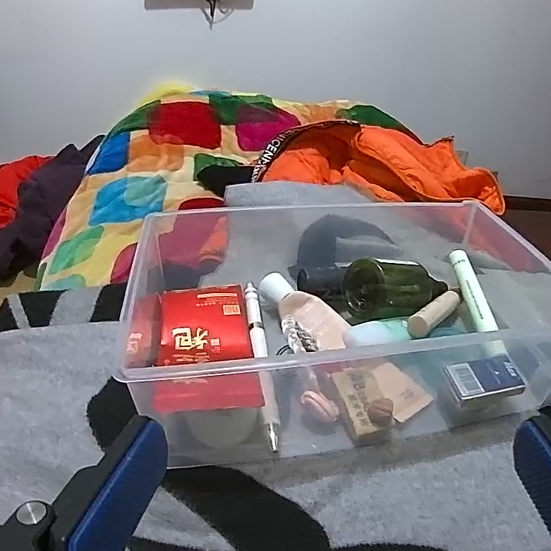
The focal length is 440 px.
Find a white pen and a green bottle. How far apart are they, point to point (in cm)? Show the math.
White pen: pixel (271, 418), depth ≈ 19.0 cm
Green bottle: pixel (378, 289), depth ≈ 28.7 cm
Gap across the image ≈ 8.1 cm
Depth gap = 28.7 − 19.0 = 9.7 cm
Distance = √(gap across the image² + depth gap²) = √(8.1² + 9.7²) = 12.6 cm
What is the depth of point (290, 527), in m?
0.182
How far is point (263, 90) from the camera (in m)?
1.634
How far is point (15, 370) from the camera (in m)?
0.233
